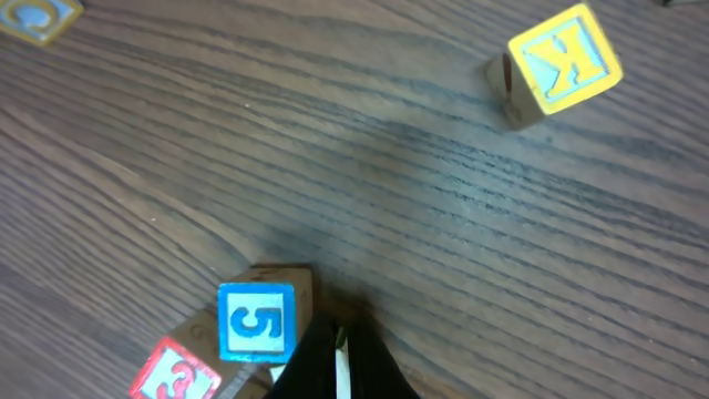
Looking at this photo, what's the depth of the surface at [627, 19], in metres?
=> 0.149m
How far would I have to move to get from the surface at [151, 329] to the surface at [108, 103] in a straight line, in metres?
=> 0.111m
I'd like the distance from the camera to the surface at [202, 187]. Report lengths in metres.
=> 0.168m
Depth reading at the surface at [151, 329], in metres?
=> 0.171m
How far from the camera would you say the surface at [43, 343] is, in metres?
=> 0.178m
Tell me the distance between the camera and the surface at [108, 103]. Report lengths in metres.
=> 0.173m
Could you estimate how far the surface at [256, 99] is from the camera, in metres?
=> 0.165m
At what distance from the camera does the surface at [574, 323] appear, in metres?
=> 0.151m
